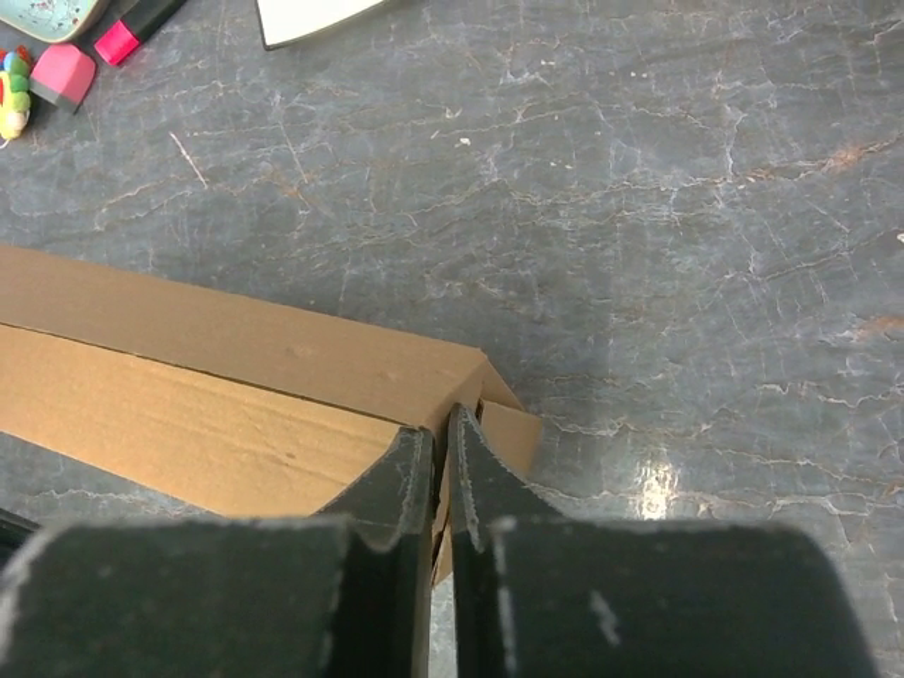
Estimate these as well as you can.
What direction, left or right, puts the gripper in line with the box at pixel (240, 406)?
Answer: left
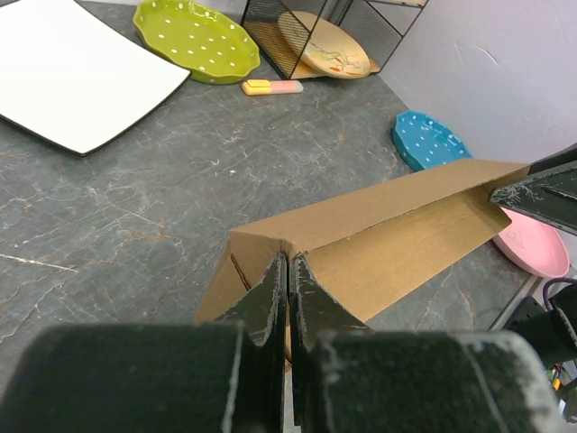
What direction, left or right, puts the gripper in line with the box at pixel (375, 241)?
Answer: right
